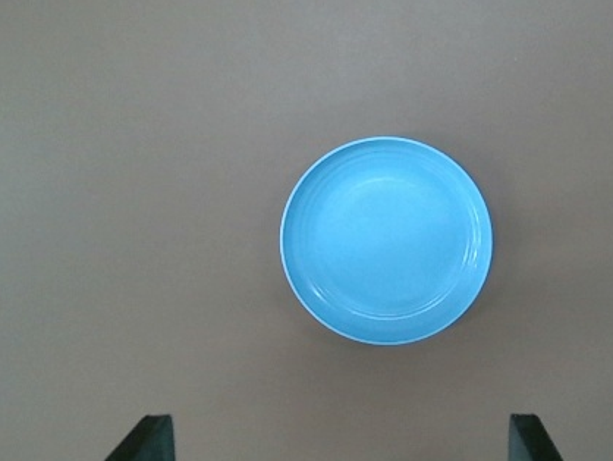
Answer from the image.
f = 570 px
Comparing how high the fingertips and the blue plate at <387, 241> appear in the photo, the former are lower.
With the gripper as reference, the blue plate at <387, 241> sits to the right.
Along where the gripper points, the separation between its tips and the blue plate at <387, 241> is 0.386 metres.
